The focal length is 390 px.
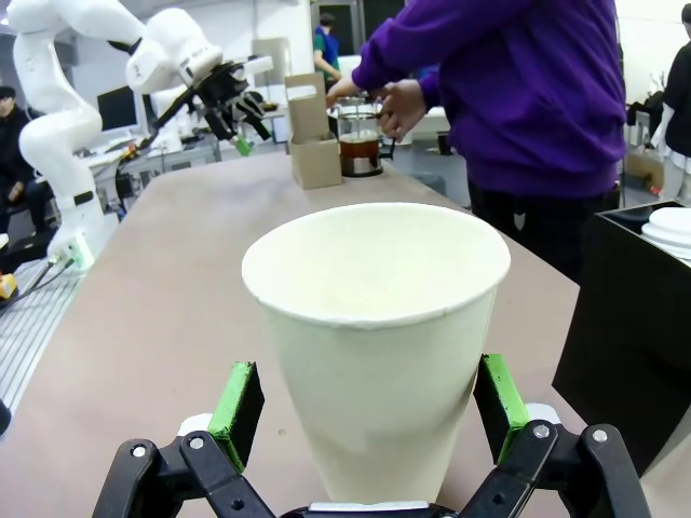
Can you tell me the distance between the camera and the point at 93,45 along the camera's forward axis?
4.62 metres

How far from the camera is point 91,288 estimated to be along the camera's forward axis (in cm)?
46.6

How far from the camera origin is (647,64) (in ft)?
11.64

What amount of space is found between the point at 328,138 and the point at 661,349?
75.0cm

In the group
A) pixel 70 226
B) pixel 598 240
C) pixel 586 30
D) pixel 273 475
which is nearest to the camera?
pixel 598 240

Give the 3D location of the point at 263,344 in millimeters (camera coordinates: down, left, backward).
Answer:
(69, 74, -349)

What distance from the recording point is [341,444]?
12.3 centimetres

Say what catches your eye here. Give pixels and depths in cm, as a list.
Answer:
- cup (377, 325): 9.0 cm

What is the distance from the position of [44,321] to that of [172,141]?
1.77 metres

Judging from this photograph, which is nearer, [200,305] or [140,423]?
[140,423]

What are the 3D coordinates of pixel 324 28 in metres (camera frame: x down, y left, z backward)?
(-2.772, 0.239, -3.979)

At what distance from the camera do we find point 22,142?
621mm

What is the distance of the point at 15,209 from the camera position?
213.7cm

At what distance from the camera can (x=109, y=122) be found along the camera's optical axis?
8.981ft

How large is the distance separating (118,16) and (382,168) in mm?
695

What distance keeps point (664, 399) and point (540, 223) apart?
0.45 metres

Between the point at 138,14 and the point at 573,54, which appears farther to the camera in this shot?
the point at 138,14

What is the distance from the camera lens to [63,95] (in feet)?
2.30
